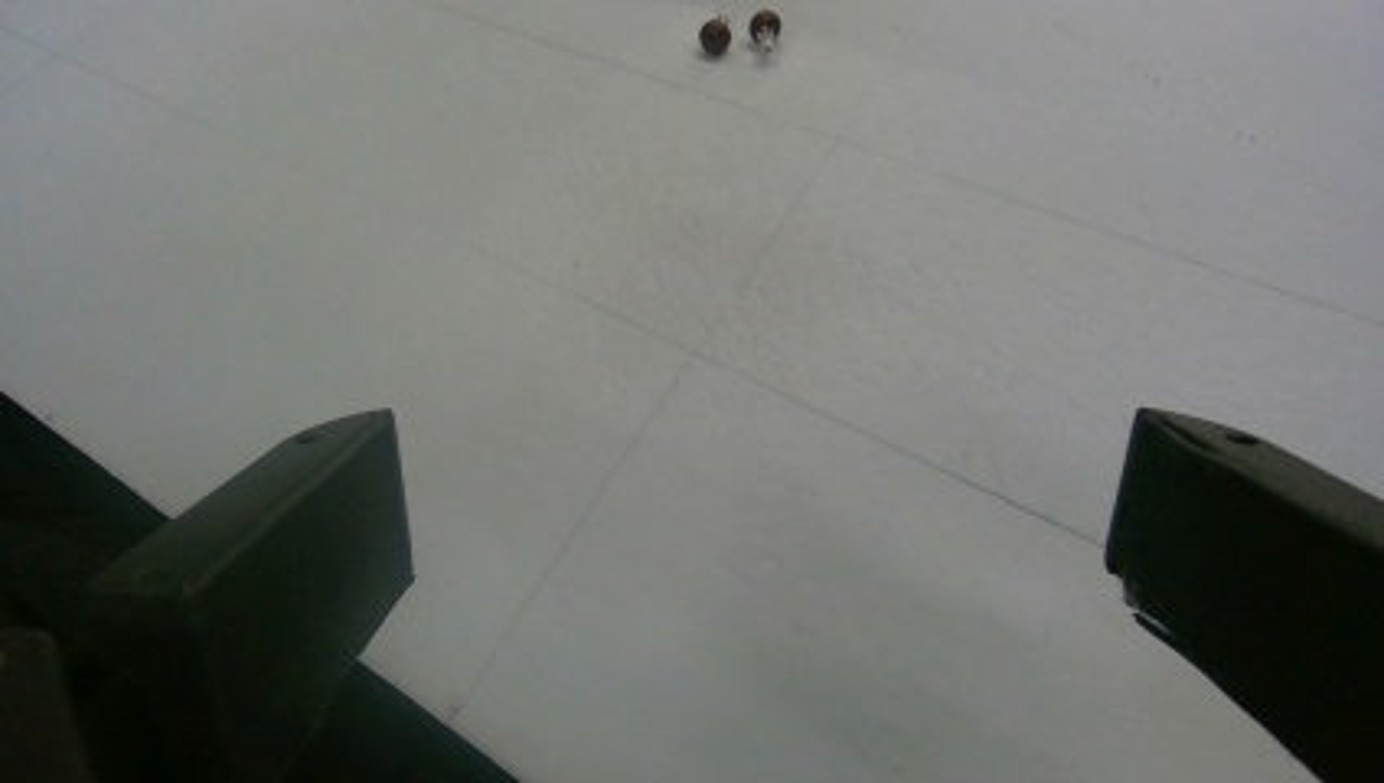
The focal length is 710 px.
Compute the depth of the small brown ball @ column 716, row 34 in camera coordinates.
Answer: The small brown ball @ column 716, row 34 sits about 25.1 centimetres away.
